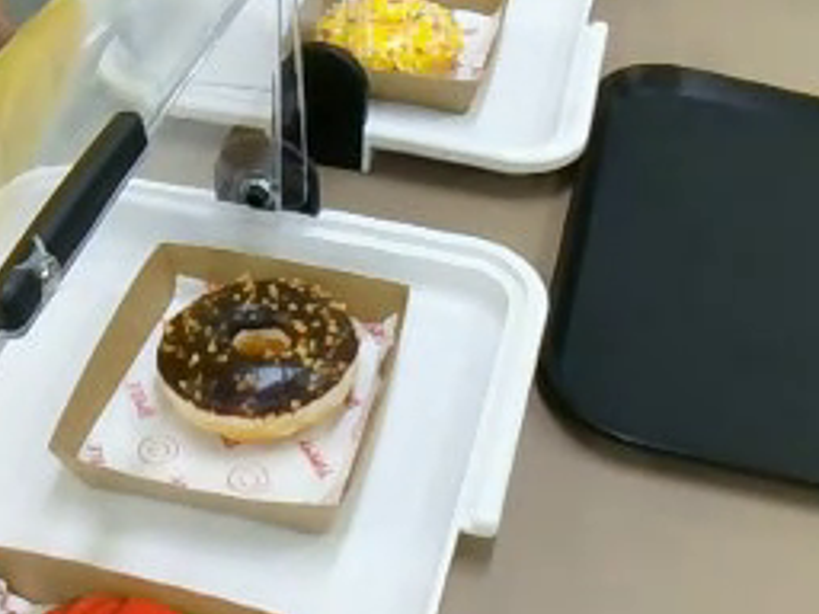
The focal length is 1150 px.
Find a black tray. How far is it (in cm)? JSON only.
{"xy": [775, 299], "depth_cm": 60.7}
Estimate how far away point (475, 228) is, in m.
0.643
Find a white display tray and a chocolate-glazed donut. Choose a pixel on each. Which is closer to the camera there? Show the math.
White display tray: pixel (532, 119), depth ≈ 70.4 cm
Chocolate-glazed donut: pixel (263, 353), depth ≈ 53.2 cm
Compare the depths: 53.2 < 70.4
Closer to the camera: chocolate-glazed donut
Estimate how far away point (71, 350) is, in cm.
56.3
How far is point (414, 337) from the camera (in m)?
0.570
